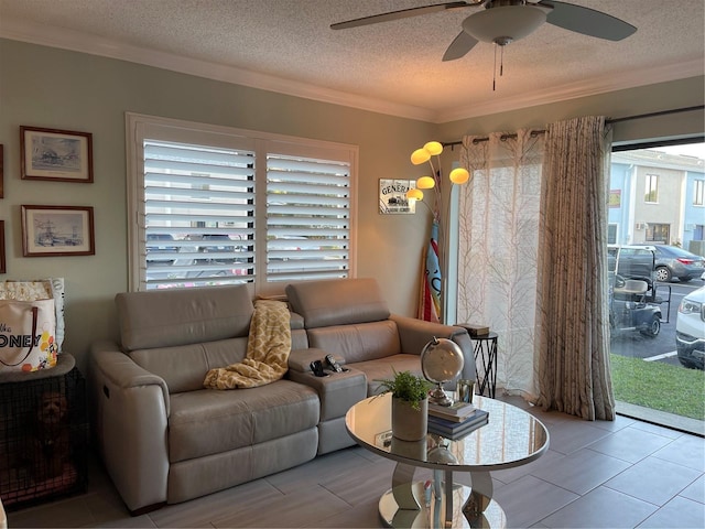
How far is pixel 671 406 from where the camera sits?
13.2ft

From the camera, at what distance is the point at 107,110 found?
3.34 m

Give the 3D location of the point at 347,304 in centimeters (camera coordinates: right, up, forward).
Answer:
(-4, -33, 418)

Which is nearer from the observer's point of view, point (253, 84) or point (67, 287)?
point (67, 287)

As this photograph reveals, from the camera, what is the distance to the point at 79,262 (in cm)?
329

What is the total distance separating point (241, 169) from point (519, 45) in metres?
2.13

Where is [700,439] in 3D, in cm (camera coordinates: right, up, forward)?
(244, -122, 357)

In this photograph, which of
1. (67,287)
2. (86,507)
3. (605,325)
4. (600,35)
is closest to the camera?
(600,35)

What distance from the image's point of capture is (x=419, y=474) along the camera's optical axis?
3006 mm

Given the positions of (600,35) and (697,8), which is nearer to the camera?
(600,35)

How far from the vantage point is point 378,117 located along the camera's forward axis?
4.74 meters

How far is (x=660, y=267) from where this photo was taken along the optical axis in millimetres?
4012

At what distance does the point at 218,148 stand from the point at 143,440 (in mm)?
2156

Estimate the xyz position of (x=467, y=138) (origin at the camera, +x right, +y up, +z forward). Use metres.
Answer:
(1.08, 1.18, 4.76)

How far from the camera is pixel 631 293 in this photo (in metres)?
4.18

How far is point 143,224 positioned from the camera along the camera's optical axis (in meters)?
3.51

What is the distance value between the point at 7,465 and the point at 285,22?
113 inches

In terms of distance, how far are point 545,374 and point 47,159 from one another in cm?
390

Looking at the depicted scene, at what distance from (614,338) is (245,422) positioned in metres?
3.14

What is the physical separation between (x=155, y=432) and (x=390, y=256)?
2912 mm

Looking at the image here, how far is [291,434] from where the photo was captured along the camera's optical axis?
9.86 feet

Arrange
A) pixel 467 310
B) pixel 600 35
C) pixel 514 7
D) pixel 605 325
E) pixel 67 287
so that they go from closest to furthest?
1. pixel 514 7
2. pixel 600 35
3. pixel 67 287
4. pixel 605 325
5. pixel 467 310

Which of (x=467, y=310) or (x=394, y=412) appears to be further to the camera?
(x=467, y=310)
